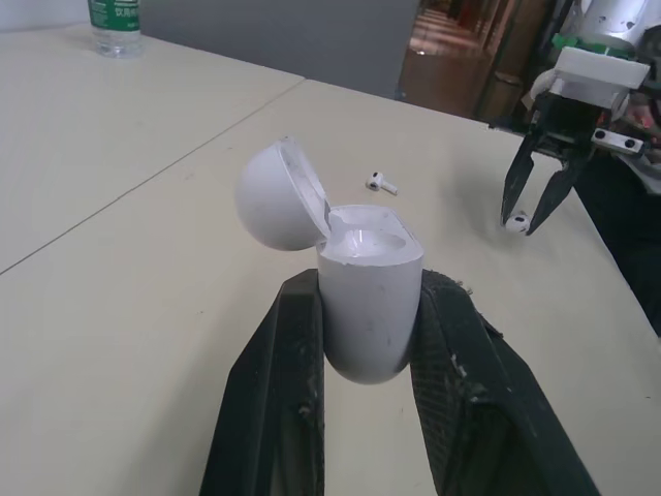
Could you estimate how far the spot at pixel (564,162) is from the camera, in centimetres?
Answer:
around 31.1 cm
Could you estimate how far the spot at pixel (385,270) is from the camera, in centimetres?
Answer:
around 7.0 cm
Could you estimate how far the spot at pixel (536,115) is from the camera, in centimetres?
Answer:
around 31.1 cm
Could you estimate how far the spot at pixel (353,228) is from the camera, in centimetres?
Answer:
around 7.9 cm
